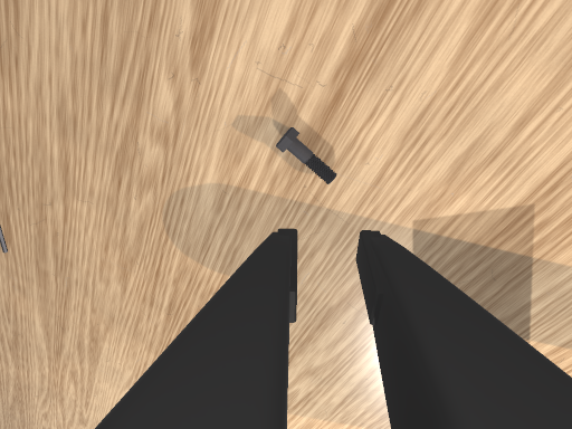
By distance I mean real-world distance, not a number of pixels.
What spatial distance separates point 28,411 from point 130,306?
335 mm

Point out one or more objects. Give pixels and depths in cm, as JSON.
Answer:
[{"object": "bolt", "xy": [305, 155], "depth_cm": 17.4}]

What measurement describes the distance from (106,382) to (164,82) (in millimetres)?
342

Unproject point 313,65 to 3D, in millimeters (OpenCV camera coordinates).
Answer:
(13, -71, 161)

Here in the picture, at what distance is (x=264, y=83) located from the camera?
0.170m

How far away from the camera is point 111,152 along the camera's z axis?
8.33 inches

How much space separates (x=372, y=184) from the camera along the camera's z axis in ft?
0.607

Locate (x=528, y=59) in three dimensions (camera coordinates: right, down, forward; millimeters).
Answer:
(102, -65, 141)

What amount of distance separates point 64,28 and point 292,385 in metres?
0.302

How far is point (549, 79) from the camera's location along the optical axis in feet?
0.471

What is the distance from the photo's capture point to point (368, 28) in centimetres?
14.8

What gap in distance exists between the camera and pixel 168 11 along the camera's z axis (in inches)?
6.40

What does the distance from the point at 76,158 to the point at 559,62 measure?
26.4 cm

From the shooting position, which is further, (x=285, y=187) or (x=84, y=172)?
(x=84, y=172)

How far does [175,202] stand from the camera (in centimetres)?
22.1

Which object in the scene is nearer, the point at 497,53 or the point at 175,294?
the point at 497,53

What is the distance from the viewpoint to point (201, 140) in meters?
0.194
